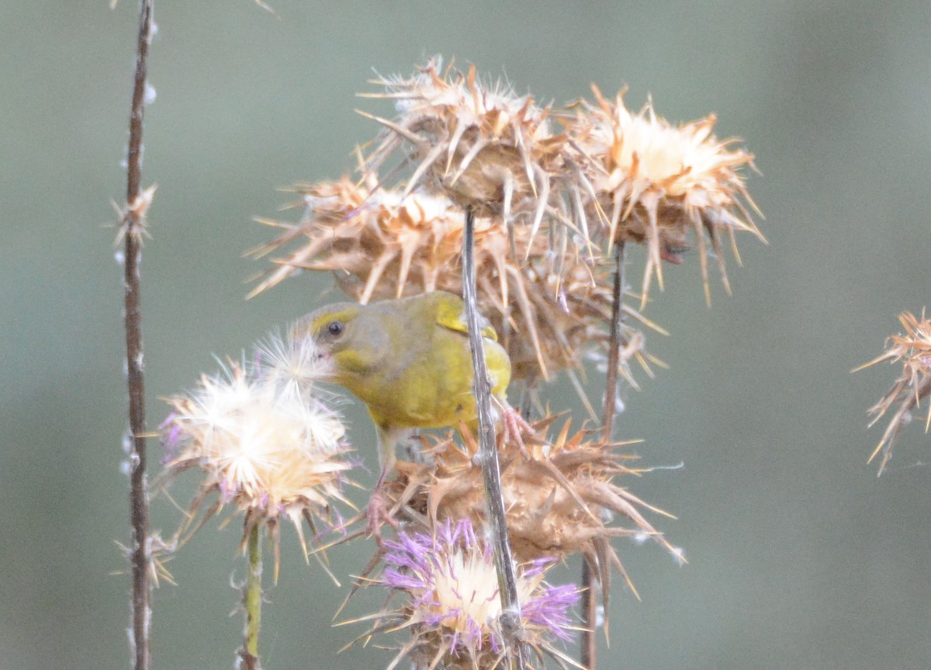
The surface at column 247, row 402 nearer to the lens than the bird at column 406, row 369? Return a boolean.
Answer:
True
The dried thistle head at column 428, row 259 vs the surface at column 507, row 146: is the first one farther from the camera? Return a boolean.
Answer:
True
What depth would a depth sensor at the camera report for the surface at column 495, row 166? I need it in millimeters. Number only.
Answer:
341
